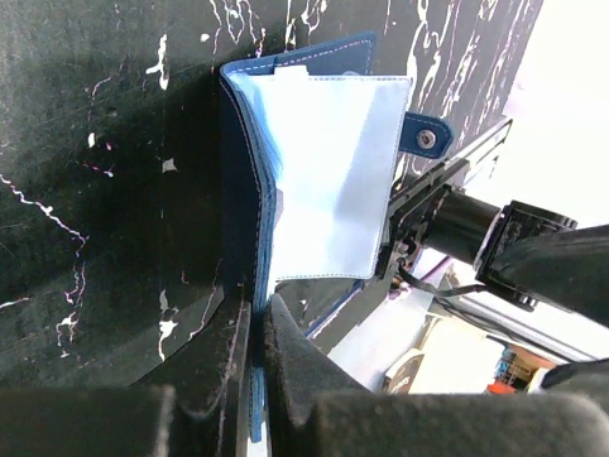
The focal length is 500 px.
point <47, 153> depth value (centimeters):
12.3
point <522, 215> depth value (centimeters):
45.7
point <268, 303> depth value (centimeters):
12.7
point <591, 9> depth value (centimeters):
60.7
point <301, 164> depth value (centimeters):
18.2
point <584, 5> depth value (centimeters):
60.9
